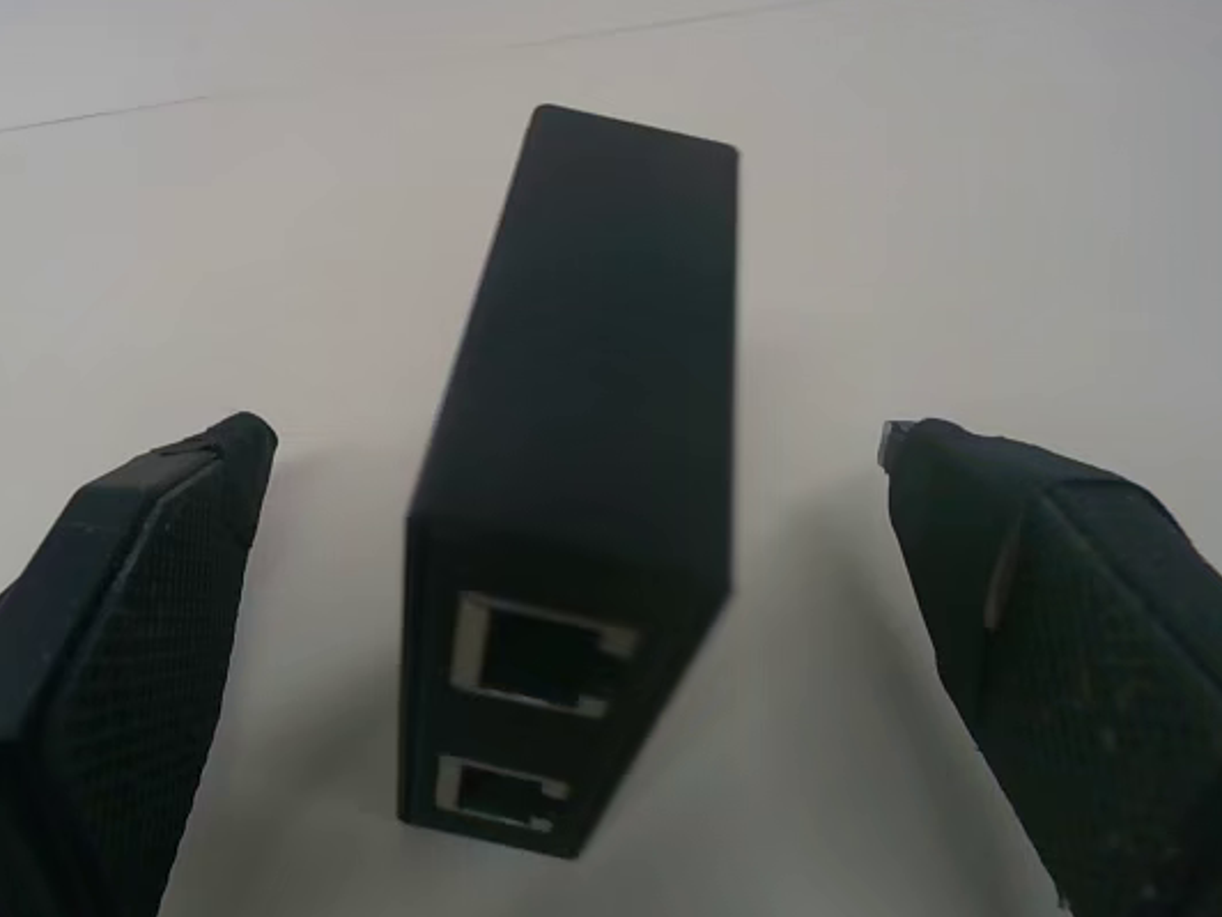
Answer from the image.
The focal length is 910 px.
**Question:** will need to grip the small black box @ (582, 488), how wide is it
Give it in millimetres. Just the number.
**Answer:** 21

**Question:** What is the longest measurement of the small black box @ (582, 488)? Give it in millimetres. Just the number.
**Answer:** 72

